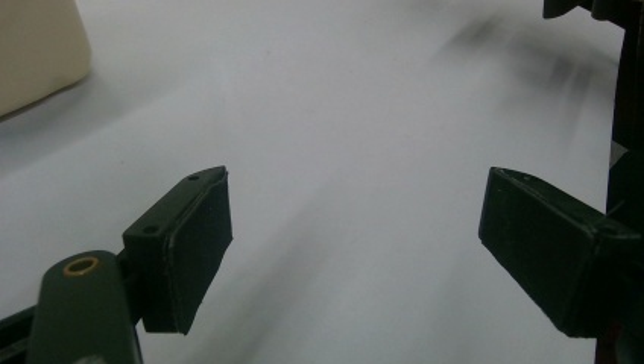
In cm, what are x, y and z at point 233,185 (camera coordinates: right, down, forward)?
(-4.7, 0.2, 17.4)

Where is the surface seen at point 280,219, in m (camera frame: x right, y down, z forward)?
(-0.021, 0.019, 0.169)

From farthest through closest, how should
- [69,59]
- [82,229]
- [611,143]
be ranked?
[611,143]
[69,59]
[82,229]

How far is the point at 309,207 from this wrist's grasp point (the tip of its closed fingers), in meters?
0.069

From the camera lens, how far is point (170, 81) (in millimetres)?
207

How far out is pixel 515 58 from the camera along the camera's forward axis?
32.6cm

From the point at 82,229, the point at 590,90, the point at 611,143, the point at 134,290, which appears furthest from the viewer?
the point at 590,90

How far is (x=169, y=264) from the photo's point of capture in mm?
66

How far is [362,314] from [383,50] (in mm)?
220

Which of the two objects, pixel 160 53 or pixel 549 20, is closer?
pixel 160 53

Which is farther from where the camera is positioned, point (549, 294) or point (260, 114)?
point (260, 114)

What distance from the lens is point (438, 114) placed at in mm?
248

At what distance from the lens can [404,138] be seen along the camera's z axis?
0.225 meters

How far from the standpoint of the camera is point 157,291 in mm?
68

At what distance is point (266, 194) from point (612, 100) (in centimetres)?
36.1

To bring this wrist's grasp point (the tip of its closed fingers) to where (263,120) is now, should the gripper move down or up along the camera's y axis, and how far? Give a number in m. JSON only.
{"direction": "up", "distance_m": 0.040}

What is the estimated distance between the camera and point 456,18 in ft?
1.135

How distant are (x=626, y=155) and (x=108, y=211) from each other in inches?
15.17

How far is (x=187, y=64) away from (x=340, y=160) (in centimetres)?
12.1

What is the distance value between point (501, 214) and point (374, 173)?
0.112 m

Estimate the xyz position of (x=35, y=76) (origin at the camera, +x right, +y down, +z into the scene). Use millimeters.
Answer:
(-141, -52, 161)

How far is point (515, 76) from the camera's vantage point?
30.7 cm

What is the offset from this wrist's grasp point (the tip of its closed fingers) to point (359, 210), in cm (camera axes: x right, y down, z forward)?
(1.1, 1.3, 7.2)

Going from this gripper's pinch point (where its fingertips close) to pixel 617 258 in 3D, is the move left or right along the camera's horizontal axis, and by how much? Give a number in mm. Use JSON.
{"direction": "right", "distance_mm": 49}

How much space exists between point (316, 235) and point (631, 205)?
0.247 metres

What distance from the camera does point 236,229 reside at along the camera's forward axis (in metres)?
0.160

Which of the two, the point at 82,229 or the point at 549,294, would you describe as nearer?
the point at 549,294
